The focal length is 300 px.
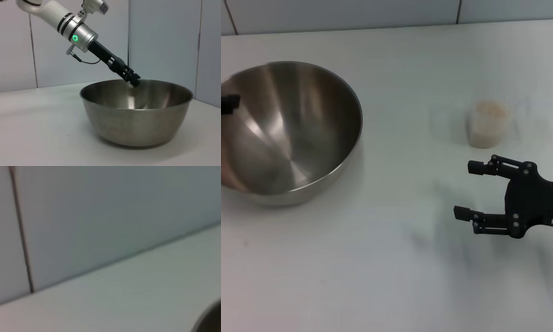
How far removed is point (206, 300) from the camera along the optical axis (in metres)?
0.363

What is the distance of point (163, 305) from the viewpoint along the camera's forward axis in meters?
0.354

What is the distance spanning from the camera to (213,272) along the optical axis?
0.404 m

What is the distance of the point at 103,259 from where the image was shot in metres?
0.400

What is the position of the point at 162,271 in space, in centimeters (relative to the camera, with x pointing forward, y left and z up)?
(40.4, -7.1, -3.1)

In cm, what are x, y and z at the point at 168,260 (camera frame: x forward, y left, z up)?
(42.4, -8.3, -1.6)

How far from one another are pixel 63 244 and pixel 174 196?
0.540 feet

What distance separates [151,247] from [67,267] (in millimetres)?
135

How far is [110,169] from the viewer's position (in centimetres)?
32.4

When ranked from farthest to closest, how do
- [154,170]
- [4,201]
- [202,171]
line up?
[202,171] → [154,170] → [4,201]

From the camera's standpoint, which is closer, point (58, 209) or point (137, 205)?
point (58, 209)

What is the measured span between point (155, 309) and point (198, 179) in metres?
0.190

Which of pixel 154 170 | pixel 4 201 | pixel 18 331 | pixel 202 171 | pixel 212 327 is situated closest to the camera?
pixel 212 327

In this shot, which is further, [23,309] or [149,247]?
[149,247]

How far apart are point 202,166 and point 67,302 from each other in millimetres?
247

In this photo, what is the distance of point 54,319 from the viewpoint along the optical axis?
1.092 ft

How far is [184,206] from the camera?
426 millimetres

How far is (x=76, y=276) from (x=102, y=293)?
46 millimetres

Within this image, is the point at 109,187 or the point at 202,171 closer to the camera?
the point at 109,187

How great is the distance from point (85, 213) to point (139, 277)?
0.115 metres

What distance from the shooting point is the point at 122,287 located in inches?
14.84

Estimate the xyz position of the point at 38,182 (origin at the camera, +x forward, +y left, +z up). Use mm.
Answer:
(291, 69, 64)

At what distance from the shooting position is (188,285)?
38.3cm
